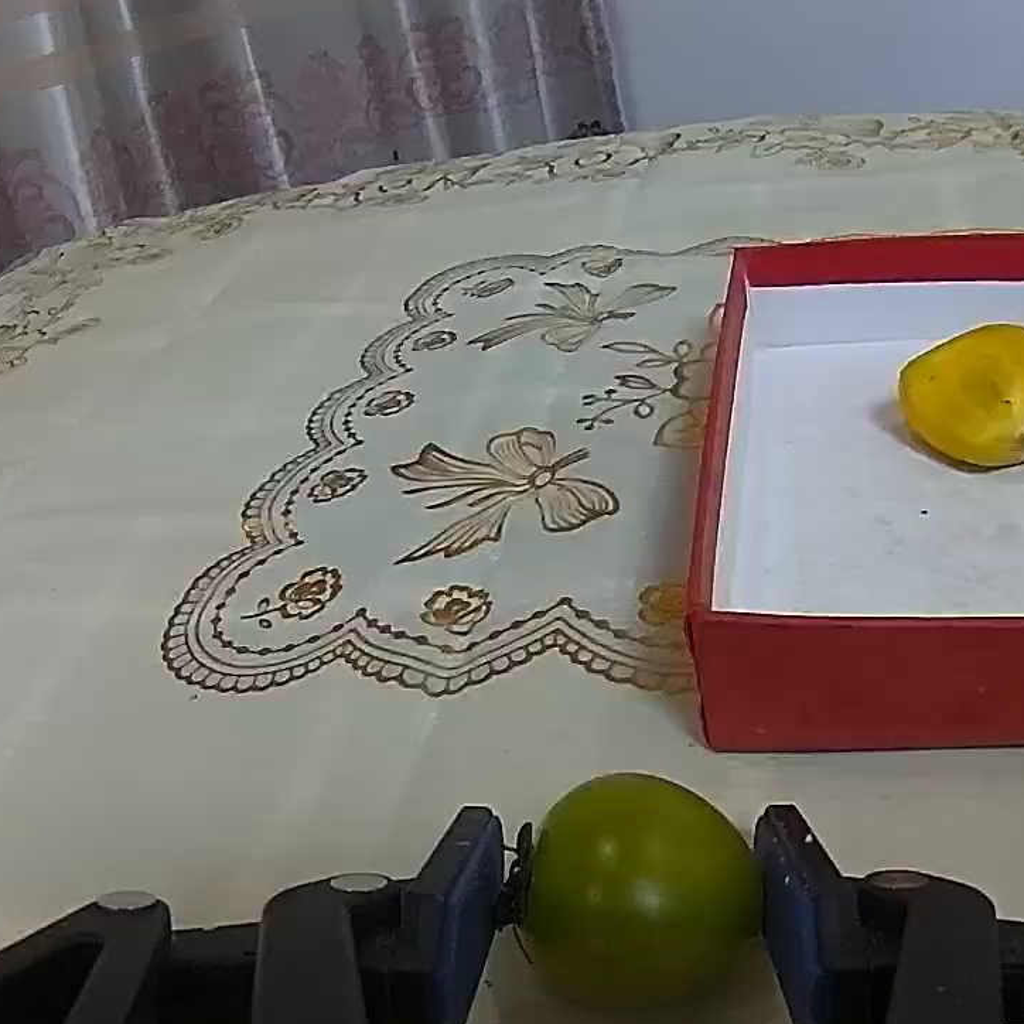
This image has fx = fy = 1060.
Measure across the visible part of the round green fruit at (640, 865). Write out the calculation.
Real size ≈ 3.2 cm
Endpoints: (640, 772), (640, 1007)
Size in pixels = 1007 - 772 = 235 px
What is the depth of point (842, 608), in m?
0.229
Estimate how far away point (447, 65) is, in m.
1.145
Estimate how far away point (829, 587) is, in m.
0.236
